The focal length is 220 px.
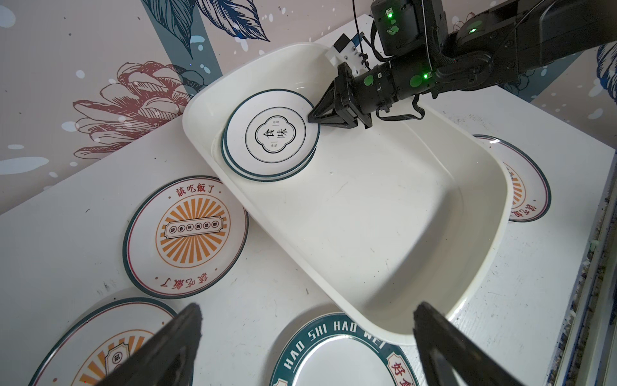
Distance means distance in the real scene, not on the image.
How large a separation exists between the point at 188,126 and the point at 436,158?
423mm

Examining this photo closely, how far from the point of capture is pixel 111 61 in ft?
1.136

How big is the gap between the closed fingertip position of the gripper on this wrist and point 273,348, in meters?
0.240

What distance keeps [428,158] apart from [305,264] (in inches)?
12.09

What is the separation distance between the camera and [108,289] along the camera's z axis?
0.999 ft

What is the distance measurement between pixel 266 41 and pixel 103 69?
325 millimetres

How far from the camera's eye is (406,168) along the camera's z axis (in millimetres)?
414

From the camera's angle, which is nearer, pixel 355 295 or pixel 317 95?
pixel 355 295

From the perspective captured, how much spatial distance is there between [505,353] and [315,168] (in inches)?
14.41

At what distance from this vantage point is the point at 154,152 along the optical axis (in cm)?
41.2

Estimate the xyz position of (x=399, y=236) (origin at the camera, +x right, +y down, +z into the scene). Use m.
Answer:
(0.150, 0.073, 0.351)

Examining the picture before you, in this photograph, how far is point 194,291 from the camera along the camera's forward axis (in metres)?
0.294

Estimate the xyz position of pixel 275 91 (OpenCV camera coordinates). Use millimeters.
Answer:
(-65, -190, 456)

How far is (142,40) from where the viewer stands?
0.359 metres

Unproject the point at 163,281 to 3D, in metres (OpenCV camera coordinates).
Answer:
(-0.203, 0.123, 0.307)

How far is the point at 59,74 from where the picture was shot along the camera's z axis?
1.031 ft

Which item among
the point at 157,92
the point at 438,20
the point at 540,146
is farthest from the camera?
the point at 540,146

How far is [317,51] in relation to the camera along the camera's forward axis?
0.449m

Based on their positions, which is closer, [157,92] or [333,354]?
[333,354]

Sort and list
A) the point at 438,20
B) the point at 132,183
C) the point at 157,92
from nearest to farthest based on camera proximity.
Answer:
the point at 438,20 → the point at 132,183 → the point at 157,92

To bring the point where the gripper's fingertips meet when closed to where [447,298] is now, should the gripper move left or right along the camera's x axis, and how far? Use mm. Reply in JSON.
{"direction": "right", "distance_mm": 163}

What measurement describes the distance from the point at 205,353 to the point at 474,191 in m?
0.456

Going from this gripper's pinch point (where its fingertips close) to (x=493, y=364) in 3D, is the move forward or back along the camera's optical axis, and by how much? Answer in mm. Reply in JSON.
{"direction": "back", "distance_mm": 31}

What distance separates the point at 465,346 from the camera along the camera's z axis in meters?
0.069

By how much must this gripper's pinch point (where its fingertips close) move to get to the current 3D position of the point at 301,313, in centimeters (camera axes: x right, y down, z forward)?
(-0.7, 11.2, 20.7)

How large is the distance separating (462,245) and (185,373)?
35.6 cm

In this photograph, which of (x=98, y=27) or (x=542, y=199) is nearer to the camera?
(x=98, y=27)
